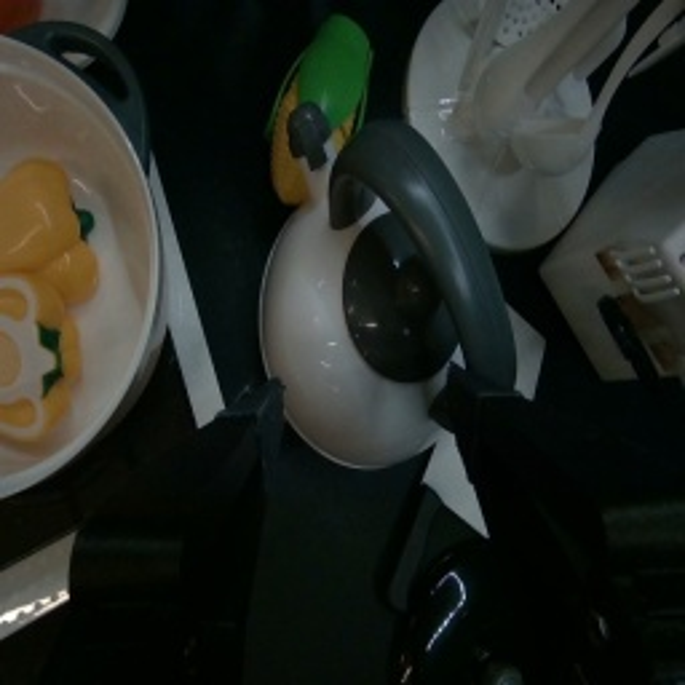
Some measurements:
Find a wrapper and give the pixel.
I don't see any wrapper in this image.
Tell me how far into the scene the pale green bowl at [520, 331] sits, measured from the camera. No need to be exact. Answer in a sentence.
I can't see the pale green bowl here.
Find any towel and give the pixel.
I don't see the towel anywhere in the frame.
